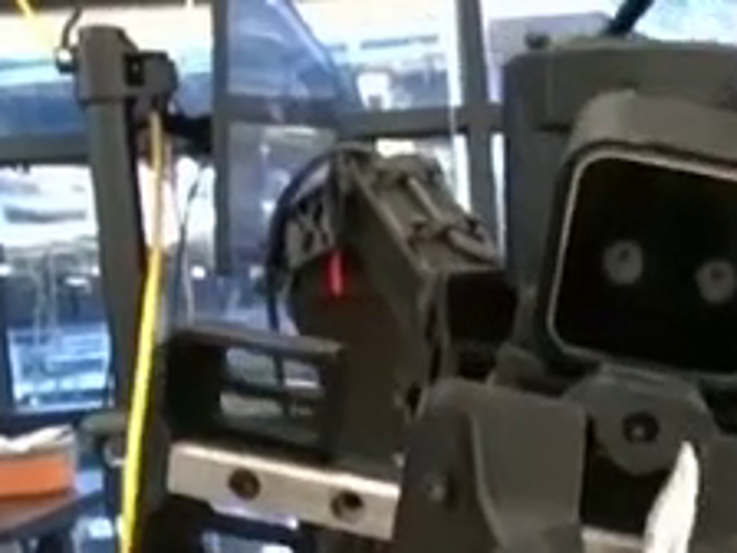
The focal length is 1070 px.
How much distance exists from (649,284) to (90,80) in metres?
1.174

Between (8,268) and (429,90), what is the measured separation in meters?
1.485

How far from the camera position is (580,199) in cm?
20.2

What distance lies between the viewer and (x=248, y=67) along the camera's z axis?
136.4 cm

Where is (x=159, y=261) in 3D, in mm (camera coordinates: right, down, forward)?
(-235, -13, 1288)

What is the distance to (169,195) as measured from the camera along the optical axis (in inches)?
53.08

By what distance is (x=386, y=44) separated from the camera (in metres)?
3.713

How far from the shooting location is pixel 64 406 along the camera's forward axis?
3.586m

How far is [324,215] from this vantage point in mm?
519

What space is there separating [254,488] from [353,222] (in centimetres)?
30.1

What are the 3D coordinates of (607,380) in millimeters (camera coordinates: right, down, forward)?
(46, 20, 201)

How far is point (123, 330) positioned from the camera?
126.6 centimetres

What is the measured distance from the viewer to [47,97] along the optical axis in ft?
12.088

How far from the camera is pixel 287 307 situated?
1.784ft

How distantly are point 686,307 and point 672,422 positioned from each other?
0.073 ft

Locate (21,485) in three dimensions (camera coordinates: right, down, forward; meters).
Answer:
(-0.792, 0.489, 2.547)
